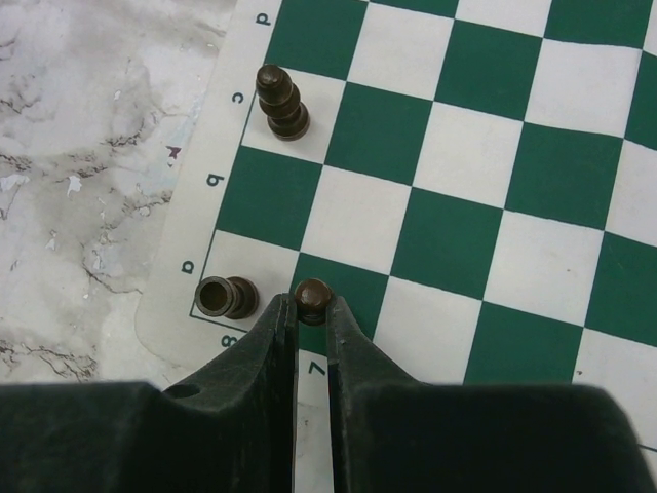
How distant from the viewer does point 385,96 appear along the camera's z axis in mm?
186

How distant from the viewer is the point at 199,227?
0.186 m

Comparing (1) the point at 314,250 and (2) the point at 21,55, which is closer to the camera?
(1) the point at 314,250

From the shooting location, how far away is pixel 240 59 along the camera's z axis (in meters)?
0.193

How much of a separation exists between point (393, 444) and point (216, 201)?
0.548 feet

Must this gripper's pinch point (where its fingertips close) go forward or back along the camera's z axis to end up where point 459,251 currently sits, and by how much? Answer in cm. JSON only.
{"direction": "forward", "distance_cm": 2.6}

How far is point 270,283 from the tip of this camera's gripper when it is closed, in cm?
3.7

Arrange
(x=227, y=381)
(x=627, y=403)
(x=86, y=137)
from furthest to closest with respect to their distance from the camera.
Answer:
(x=86, y=137) > (x=627, y=403) > (x=227, y=381)

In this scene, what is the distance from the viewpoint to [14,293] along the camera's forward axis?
7.52 inches

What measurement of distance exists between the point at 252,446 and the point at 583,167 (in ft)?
0.557

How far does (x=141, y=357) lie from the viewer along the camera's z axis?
18.3cm

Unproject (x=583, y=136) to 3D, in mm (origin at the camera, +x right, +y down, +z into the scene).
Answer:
(102, -44, 176)

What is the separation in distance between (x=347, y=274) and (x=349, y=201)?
30 millimetres

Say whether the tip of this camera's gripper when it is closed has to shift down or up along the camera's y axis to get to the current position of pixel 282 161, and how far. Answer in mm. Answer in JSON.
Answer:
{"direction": "up", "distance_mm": 55}

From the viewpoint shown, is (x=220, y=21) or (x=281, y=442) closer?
(x=281, y=442)

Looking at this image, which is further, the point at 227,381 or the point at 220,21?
the point at 220,21

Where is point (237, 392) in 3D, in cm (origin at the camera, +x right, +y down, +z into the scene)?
(-1.4, 2.3, 7.0)

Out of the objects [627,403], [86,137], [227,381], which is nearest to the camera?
[227,381]

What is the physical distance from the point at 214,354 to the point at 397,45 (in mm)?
149

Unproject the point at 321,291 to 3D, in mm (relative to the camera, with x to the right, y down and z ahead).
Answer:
(-2, 14, 142)

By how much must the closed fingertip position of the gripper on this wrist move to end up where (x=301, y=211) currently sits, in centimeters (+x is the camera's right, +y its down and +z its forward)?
(-0.6, -3.5, 3.4)

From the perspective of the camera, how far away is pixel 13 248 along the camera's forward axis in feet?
0.635

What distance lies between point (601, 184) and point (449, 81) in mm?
73

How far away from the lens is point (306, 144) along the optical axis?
0.186m

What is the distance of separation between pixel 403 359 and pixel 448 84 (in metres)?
0.113

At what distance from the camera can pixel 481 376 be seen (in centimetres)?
16.9

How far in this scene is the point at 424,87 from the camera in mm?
185
